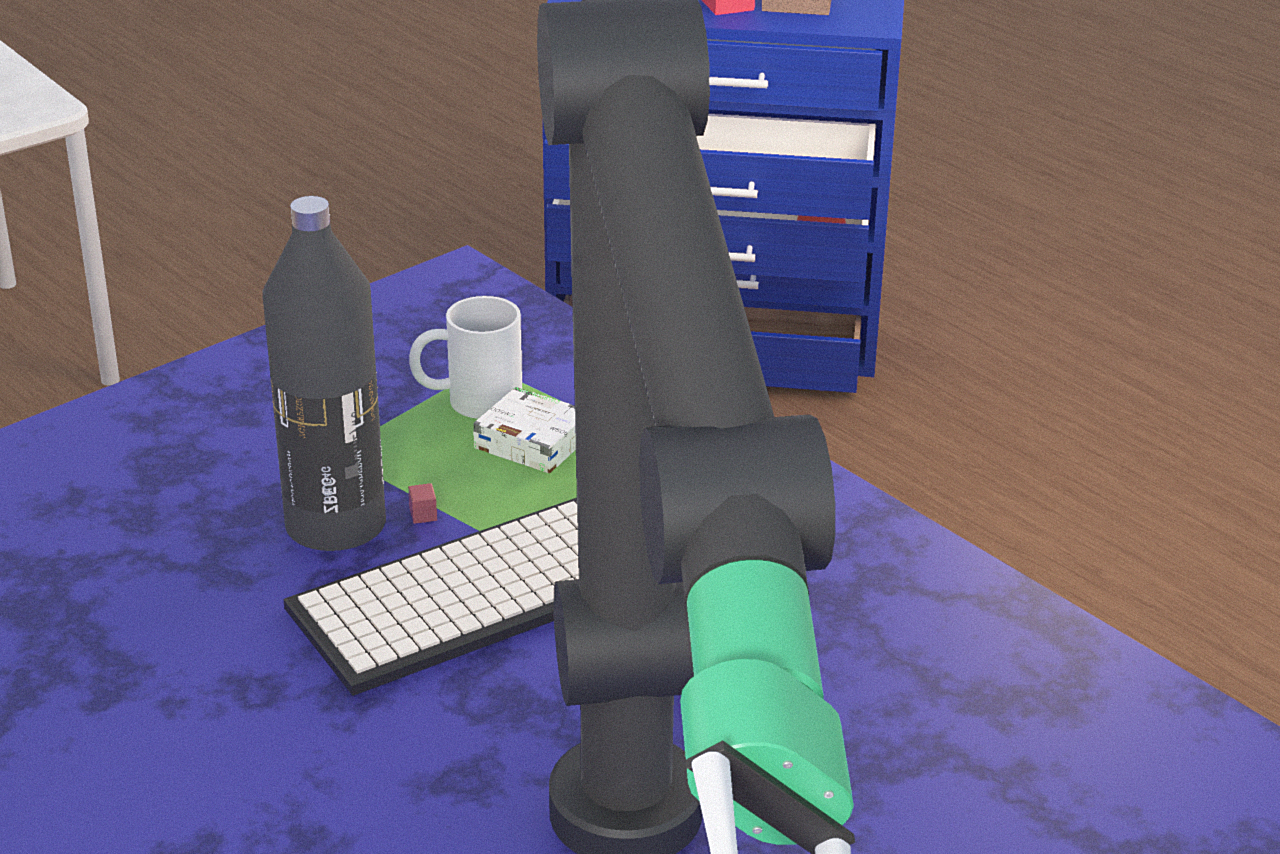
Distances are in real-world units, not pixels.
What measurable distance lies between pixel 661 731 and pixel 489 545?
1.231ft

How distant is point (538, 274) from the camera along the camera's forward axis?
372.7 cm

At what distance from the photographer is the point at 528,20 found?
464.4 cm

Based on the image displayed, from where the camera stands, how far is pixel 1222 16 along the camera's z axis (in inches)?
184.90

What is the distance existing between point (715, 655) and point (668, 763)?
1.595ft

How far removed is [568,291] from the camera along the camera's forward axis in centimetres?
344.6

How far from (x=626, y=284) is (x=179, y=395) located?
94.3cm

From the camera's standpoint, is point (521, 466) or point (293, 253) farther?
point (521, 466)

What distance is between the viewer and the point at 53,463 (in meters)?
1.995

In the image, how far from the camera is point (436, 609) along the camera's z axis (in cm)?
179.5

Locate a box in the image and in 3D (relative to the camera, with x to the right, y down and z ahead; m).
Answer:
[528,430], at (-0.101, 0.003, 1.995)

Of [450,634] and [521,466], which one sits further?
[521,466]

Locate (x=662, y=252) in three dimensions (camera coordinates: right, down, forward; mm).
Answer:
(13, -99, 1242)

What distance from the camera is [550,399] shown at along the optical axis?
203.9cm

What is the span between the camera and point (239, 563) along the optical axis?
1.871m

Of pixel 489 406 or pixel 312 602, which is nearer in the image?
pixel 312 602

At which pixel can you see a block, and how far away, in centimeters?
[422,503], 191.0 centimeters

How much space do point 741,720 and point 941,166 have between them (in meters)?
3.140

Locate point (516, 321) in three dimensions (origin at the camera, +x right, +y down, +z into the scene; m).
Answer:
(-0.114, -0.098, 2.030)
